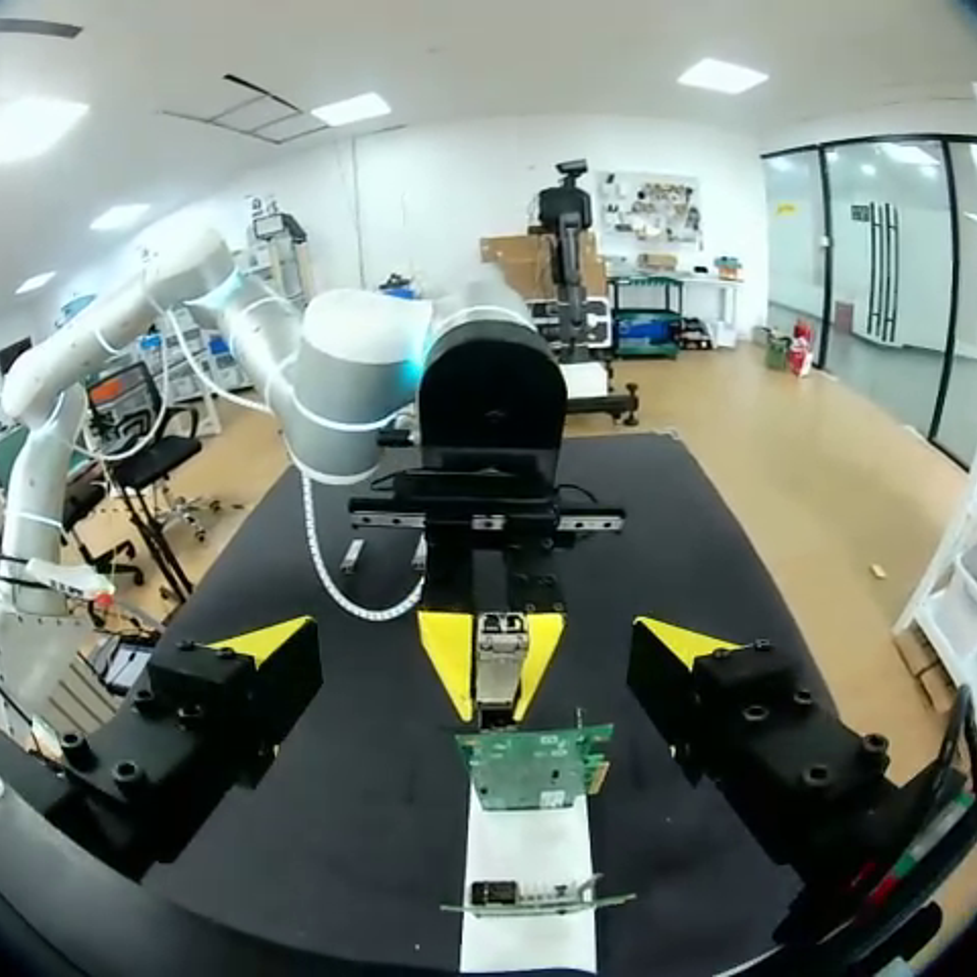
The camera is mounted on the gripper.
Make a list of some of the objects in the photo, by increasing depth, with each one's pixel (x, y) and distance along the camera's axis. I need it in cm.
- green circuit board: [509, 770], 16.9 cm
- red fire extinguisher: [800, 349], 287.9 cm
- cardboard box: [526, 263], 313.1 cm
- blue box: [629, 328], 339.2 cm
- cardboard box: [648, 261], 339.2 cm

